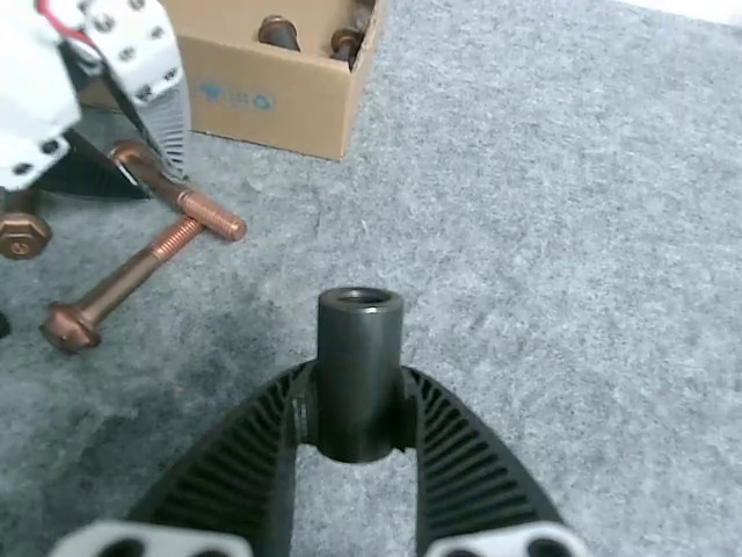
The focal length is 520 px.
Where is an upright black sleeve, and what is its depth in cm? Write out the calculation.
Location: (359, 348)
Endpoints: (358, 462), (360, 287)
Apparent size = sqrt((360 - 358)^2 + (462 - 287)^2) = 175 px
Physical size ≈ 4.0 cm
Depth = focal length * physical size / apparent size = 520 * 4.0 / 175 = 11.9 cm
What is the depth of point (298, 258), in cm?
21.8
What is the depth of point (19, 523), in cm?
15.1
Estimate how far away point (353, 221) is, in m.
0.233
